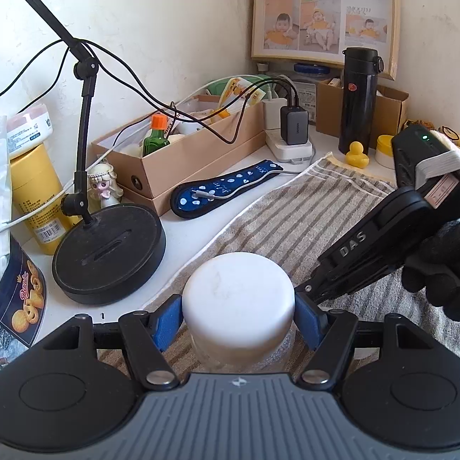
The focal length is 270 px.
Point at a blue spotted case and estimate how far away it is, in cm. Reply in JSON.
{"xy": [223, 188], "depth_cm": 39.4}
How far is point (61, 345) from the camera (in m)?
0.067
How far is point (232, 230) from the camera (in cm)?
33.3
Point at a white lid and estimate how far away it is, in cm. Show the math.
Position in the image: (237, 297)
Endpoints: (183, 313), (294, 311)
Size in pixels = sqrt((294 - 183)**2 + (313 - 311)**2) = 111 px
True size ~ 5.3 cm
Depth = focal length * true size / size in pixels = 270 * 5.3 / 111 = 12.9 cm
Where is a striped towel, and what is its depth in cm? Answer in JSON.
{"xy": [311, 219], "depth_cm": 33.7}
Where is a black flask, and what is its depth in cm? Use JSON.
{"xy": [357, 98], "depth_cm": 38.4}
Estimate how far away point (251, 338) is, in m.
0.112
